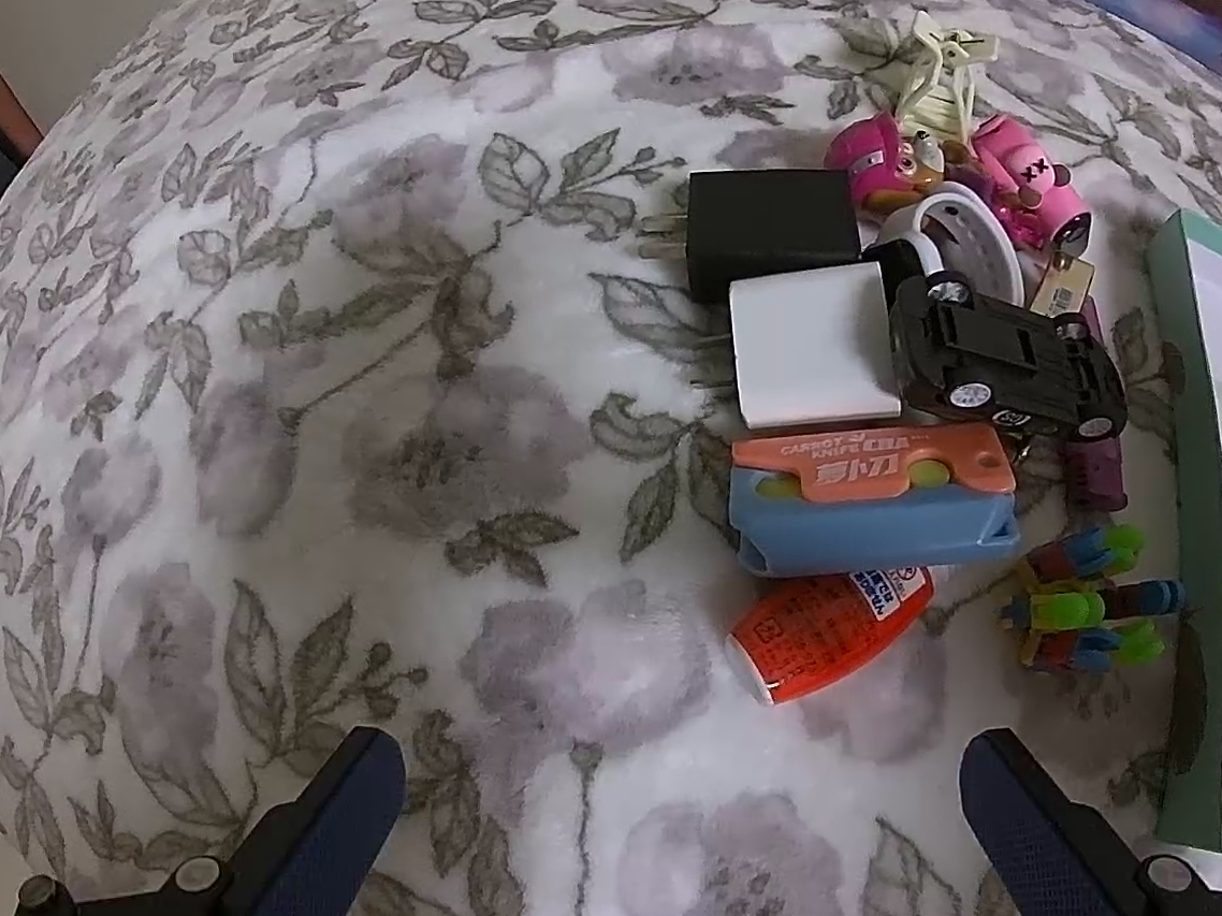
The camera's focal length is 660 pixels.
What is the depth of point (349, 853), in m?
0.08
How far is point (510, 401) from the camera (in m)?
0.19
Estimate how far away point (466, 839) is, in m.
0.16
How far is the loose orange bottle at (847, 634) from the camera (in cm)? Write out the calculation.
Real span: about 2.5 cm
Opposite edges: (815, 578), (865, 666)
Span in pixels = sqrt((865 - 815)^2 + (666 - 578)^2) = 101 px
Distance = focal length * real span / span in pixels = 660 * 2.5 / 101 = 16.3 cm
